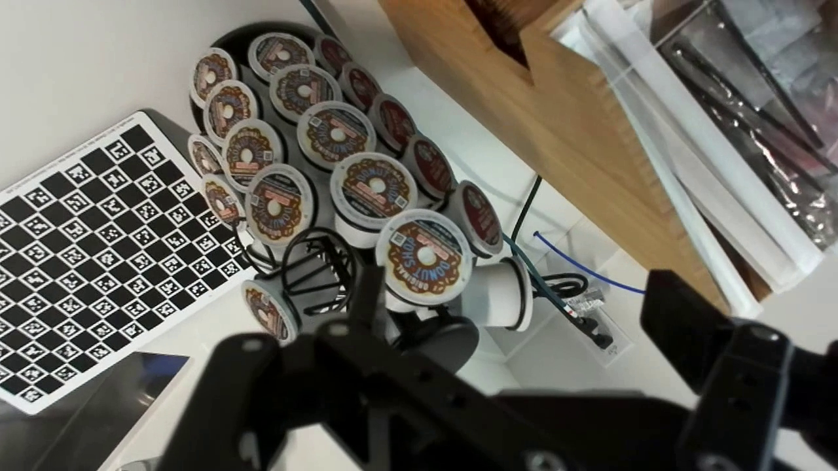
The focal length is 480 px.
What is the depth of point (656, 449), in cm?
8.3
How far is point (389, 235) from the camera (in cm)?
23.8
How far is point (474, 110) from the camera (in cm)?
44.9
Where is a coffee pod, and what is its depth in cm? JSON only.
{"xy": [374, 190], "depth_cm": 27.2}
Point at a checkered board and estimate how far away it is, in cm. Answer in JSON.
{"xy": [120, 257], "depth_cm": 47.9}
